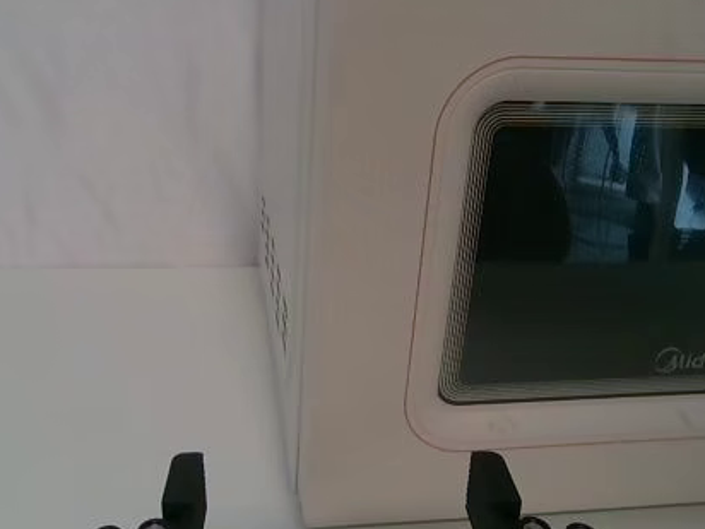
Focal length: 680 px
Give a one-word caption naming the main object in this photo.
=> Microwave
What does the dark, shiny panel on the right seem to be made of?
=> It seems to be made of glass or a clear, glossy plastic.
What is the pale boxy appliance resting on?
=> A white surface
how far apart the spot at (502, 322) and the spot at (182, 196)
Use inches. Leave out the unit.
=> 13.5
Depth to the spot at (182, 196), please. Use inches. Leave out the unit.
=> 21.3
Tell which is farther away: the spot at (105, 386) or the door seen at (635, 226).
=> spot at (105, 386)
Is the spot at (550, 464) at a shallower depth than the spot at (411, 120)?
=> No.
